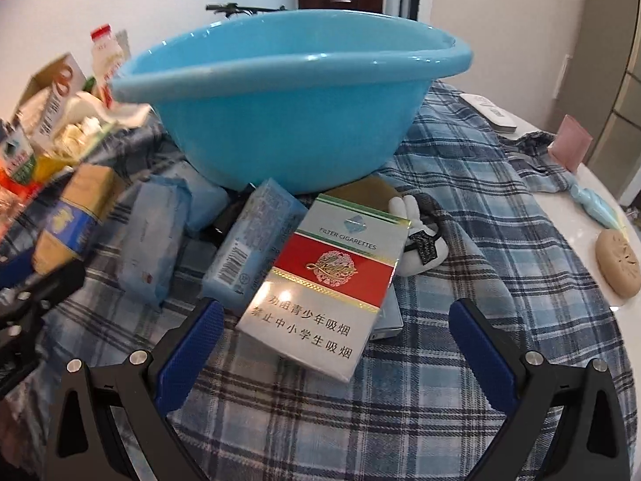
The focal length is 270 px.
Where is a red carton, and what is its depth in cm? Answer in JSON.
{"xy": [324, 285], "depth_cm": 11.9}
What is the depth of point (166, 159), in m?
0.240
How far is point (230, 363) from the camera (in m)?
0.130
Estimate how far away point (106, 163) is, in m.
0.193
